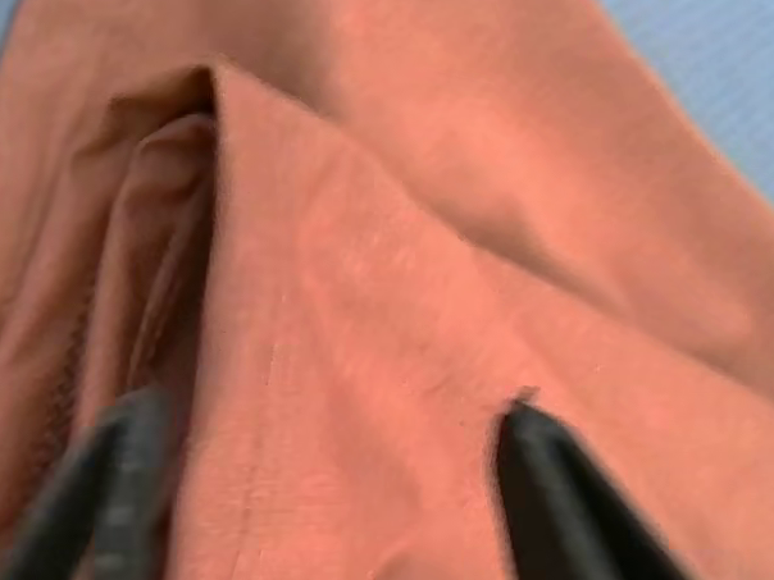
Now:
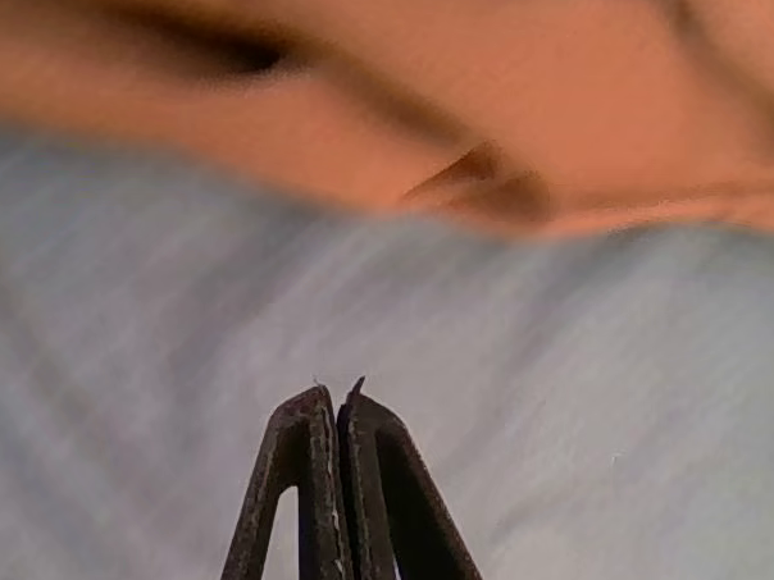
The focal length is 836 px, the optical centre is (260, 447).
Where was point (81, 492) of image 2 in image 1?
out of view
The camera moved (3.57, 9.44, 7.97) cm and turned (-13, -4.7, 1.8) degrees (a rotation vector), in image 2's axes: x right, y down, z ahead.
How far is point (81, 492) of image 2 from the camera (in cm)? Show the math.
Match in image 1: out of view, so can't triangulate
Estimated depth ≈ 18.8 cm
